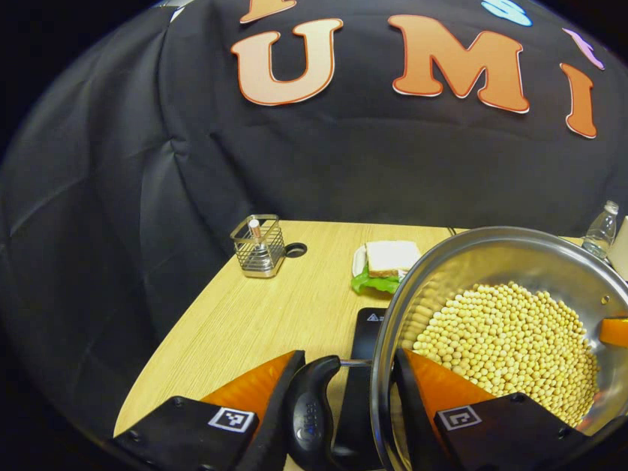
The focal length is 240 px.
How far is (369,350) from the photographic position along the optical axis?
10.16 inches

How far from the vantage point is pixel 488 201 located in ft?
1.764

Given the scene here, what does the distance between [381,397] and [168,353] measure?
15.31 inches

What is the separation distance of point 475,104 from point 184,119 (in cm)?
85.4

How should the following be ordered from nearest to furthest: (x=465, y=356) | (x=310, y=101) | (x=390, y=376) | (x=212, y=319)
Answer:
(x=390, y=376)
(x=465, y=356)
(x=212, y=319)
(x=310, y=101)

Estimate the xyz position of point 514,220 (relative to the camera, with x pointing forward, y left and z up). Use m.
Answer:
(0.528, -0.591, 0.061)

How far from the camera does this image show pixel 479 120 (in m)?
0.427

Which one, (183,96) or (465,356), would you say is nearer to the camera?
(465,356)

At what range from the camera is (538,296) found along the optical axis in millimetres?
157

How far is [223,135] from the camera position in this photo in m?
0.668

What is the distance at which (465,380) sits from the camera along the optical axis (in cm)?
7.7

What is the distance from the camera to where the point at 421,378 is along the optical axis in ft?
0.291

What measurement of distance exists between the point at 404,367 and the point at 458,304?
11.3cm

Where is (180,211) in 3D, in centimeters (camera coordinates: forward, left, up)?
(71.6, 45.3, 9.4)

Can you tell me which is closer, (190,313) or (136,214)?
(190,313)

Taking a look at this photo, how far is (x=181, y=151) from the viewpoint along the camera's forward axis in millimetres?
674

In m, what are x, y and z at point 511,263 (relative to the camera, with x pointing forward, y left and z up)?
(0.177, -0.194, -0.030)

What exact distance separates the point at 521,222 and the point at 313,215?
0.666 m

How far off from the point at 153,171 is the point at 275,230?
0.506 m

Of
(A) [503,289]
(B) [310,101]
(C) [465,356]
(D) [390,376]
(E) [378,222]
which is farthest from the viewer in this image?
(E) [378,222]

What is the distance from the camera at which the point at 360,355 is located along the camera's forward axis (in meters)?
0.253

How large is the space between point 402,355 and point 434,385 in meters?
0.035

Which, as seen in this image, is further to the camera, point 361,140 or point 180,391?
point 361,140
